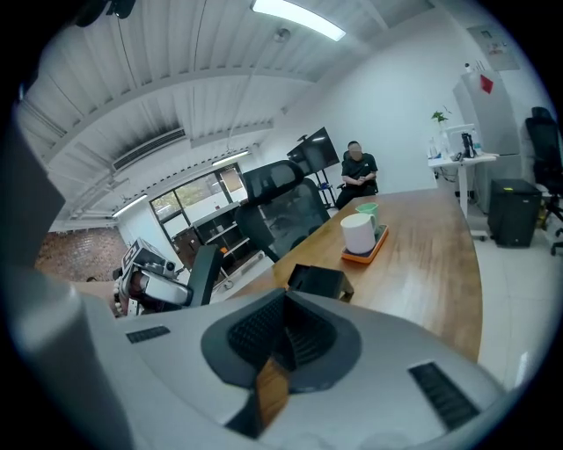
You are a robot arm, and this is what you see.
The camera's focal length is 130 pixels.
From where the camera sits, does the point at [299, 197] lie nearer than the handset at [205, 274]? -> No
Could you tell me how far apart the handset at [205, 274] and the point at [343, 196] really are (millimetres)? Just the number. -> 2095
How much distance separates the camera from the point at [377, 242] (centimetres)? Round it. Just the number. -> 34
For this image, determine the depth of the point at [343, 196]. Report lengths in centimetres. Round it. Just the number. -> 192
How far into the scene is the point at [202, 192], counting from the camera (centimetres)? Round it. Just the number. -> 395
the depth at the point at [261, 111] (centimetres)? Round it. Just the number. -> 258
